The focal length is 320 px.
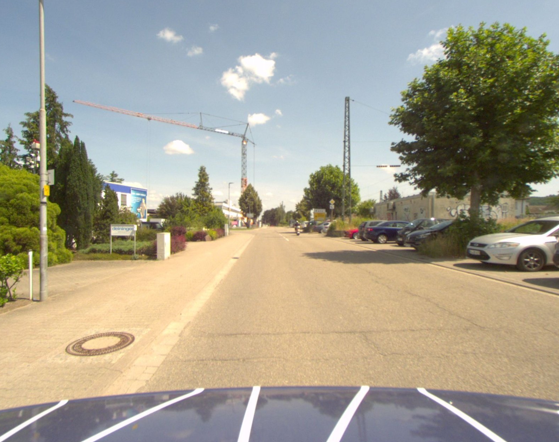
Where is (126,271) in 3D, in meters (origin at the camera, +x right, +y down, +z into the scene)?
(-5.44, 1.76, 10.89)

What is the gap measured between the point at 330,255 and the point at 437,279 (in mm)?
6672

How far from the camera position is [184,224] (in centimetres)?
3277

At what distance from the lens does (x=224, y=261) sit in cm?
1308

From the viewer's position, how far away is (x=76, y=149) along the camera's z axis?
13948 mm

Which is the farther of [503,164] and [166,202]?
[166,202]

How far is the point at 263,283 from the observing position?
861 centimetres

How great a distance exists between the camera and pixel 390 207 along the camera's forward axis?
32684mm

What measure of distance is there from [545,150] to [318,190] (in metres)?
30.9

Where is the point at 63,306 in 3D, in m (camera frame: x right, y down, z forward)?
(-4.35, 1.72, 6.09)

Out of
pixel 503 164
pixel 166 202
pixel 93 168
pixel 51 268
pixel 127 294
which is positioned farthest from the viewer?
pixel 166 202

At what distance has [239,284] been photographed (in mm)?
8502

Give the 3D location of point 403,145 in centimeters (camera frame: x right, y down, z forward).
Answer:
(503, -308, 1372)

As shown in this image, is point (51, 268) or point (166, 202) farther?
point (166, 202)

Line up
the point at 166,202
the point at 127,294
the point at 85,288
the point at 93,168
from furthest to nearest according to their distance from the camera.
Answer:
the point at 166,202 → the point at 93,168 → the point at 85,288 → the point at 127,294

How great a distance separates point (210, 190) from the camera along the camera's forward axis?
41.6 metres

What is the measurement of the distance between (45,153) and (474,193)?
18963 millimetres

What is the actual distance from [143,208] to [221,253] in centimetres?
2828

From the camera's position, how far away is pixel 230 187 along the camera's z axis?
130 feet

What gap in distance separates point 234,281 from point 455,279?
5981 mm

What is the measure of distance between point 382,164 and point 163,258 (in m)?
24.4

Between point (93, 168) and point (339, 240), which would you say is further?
point (339, 240)

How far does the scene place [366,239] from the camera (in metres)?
20.5
